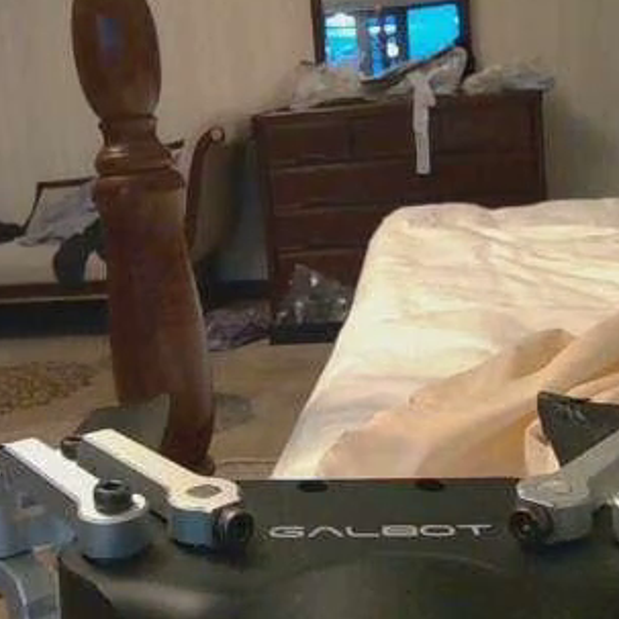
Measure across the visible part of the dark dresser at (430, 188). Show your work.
Real size ≈ 115.4 cm
Edges: (263, 207), (544, 176)
Size in pixels = √((544 - 263)² + (207 - 176)²) = 283 px
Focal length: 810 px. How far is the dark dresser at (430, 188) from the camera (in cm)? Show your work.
Depth = focal length · real size / size in pixels = 810 · 115.4 / 283 = 330.3 cm
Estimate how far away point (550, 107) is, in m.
3.69
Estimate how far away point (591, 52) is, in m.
3.63
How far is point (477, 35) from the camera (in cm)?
367.6
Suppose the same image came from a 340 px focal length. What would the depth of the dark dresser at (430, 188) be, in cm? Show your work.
Depth = focal length · real size / size in pixels = 340 · 115.4 / 283 = 138.6 cm
